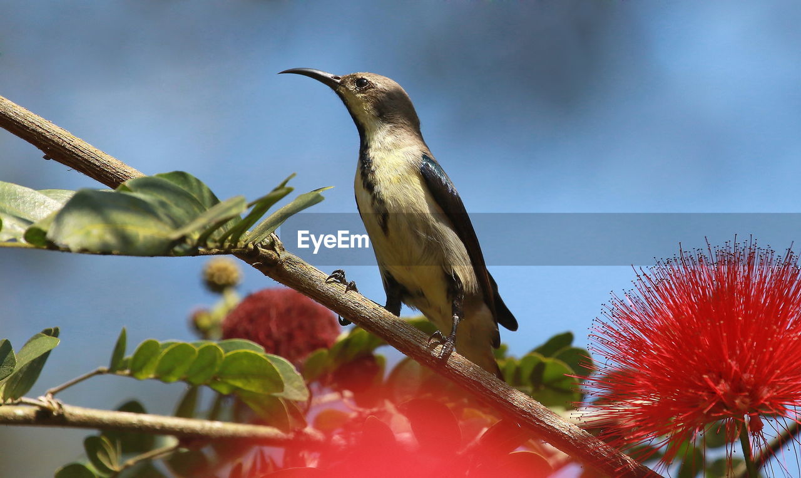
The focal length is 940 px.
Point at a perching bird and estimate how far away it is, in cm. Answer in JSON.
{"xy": [418, 222], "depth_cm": 23.7}
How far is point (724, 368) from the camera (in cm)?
17.5
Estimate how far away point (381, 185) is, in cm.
23.8
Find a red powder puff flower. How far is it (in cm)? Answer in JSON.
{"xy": [282, 323], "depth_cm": 21.9}
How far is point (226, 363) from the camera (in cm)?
17.8
